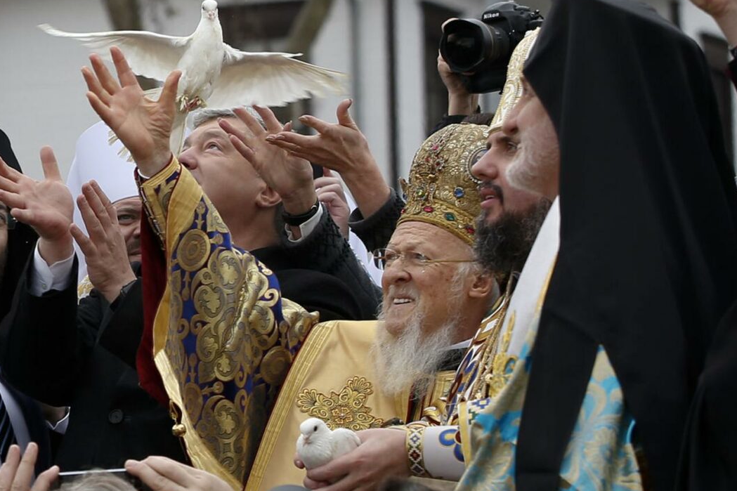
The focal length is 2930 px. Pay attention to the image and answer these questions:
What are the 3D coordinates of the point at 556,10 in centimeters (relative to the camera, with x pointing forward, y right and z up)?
(608, 39, 49)

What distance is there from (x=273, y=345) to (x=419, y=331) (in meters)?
0.52

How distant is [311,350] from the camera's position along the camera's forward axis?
337 inches

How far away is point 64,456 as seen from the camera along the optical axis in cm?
901

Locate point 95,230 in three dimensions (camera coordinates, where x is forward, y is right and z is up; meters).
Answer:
(9.13, -0.85, 0.05)

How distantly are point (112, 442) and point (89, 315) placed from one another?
0.94 metres

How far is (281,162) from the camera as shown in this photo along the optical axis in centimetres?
908

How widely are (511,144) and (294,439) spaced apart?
163 cm

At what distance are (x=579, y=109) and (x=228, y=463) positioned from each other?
2733mm

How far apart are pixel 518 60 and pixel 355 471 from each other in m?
1.49

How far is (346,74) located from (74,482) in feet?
15.4

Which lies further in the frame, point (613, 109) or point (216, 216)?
point (216, 216)

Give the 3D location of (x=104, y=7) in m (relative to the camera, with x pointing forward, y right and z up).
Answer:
(31.56, -2.85, 2.57)

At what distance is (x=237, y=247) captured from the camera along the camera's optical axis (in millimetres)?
8680

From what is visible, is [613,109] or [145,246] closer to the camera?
[613,109]

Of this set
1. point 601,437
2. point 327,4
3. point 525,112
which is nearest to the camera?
point 601,437

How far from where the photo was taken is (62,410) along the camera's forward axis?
984cm

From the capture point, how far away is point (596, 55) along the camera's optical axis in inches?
230

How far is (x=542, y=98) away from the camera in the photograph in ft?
20.1

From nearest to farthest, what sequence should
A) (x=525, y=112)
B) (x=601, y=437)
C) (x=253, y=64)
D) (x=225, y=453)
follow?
1. (x=601, y=437)
2. (x=525, y=112)
3. (x=225, y=453)
4. (x=253, y=64)

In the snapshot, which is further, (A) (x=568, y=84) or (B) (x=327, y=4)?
(B) (x=327, y=4)

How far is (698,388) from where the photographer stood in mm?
5373

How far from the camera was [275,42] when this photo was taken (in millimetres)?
30032
